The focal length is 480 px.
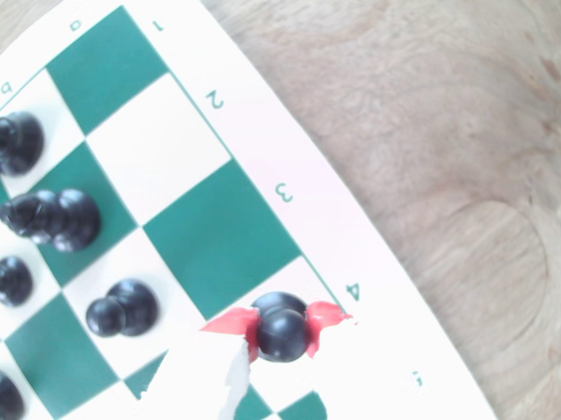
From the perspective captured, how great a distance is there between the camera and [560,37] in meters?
0.147

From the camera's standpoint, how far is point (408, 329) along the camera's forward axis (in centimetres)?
14.3

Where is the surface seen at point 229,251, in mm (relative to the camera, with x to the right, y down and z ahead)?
(-16, 13, 147)

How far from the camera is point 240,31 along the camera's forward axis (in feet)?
0.500

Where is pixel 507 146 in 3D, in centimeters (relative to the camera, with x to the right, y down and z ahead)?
(7.8, -2.2, 14.6)

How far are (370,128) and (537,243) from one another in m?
0.072

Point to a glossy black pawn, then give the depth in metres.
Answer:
(280, 329), 0.107 metres

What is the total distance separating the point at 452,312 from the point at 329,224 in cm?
5.0

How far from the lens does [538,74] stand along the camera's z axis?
0.482ft

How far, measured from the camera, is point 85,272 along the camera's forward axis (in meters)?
0.149

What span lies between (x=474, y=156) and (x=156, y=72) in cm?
10.9

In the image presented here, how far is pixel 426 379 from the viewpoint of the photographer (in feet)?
0.466

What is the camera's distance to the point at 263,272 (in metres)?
0.147

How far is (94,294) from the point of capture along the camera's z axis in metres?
0.148

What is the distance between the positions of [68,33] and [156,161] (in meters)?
0.065
